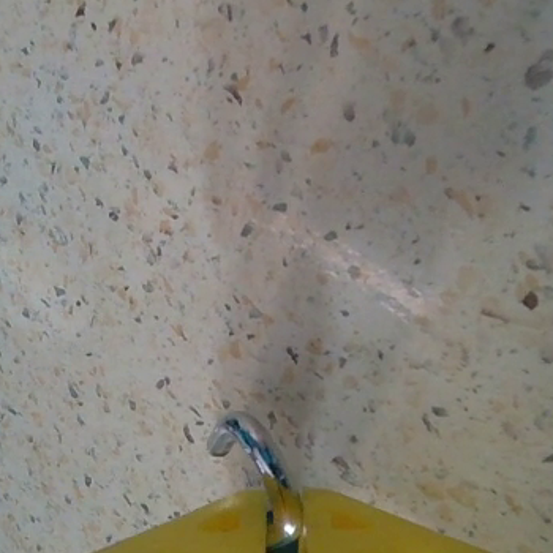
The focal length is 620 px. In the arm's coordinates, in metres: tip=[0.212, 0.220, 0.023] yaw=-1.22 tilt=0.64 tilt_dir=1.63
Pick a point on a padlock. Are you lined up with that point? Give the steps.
Padlock: pixel (248, 451)
Spot straight below the gripper: (339, 471)
Offset right in the picture ≈ -0.017 m
Offset up in the picture ≈ 0.001 m
Picture right, in the arm's axes = (cos(yaw), sin(yaw)) = (cos(-1.22), sin(-1.22)) = (0.344, -0.939)
Picture up, in the arm's axes = (-sin(yaw), cos(yaw)) = (0.939, 0.344)
Move = offset right * picture right + offset up * picture up = -0.017 * (0.344, -0.939) + 0.001 * (0.939, 0.344) = (-0.005, 0.016) m
Goal = tip + move = (0.212, 0.220) + (-0.005, 0.016) = (0.207, 0.236) m
Length of the move = sqrt((-0.005)^2 + 0.016^2) = 0.017 m
Lined up (within 0.02 m)? 0.017 < 0.02, so yes
